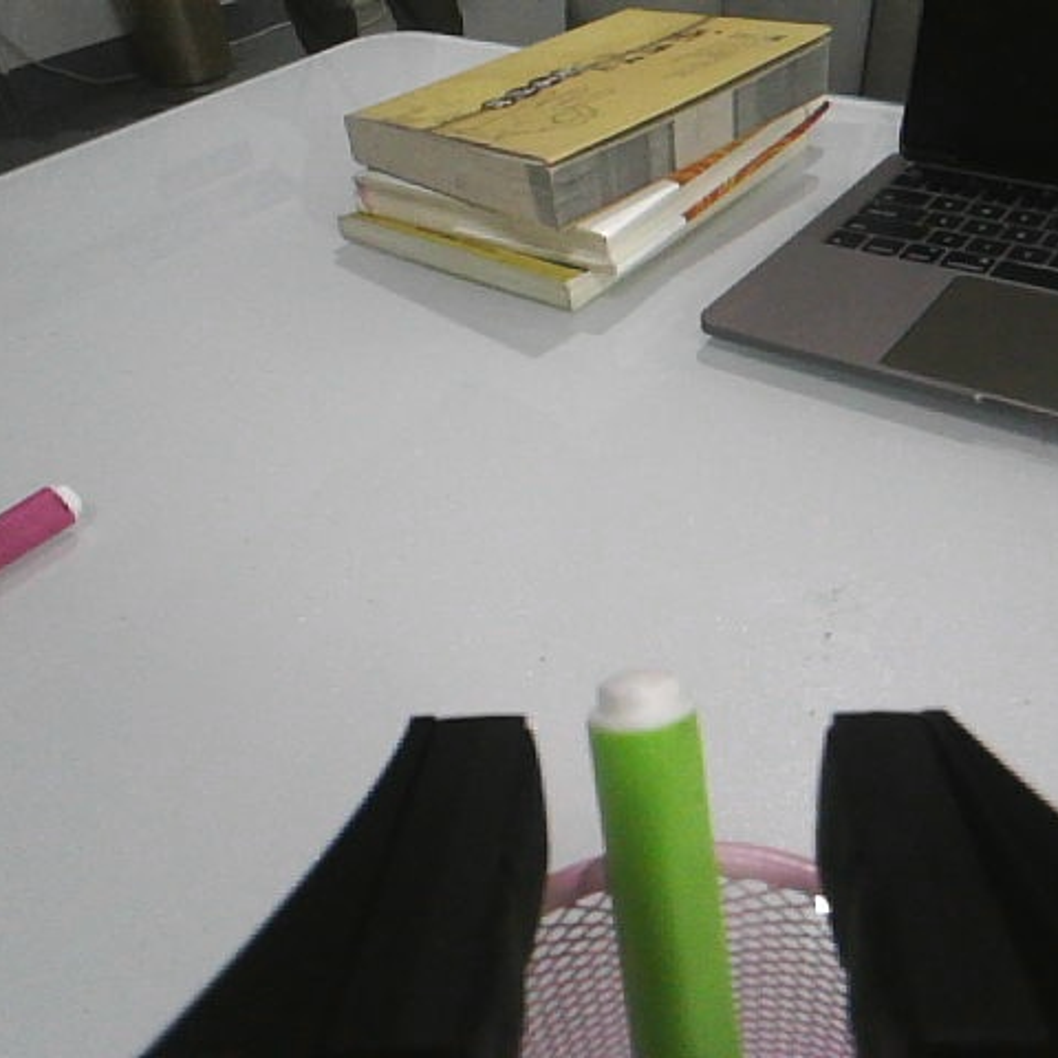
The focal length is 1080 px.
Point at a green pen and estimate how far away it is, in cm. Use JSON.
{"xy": [644, 728], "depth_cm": 11.1}
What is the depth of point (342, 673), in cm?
32.7
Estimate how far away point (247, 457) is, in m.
0.418
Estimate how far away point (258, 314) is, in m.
0.507
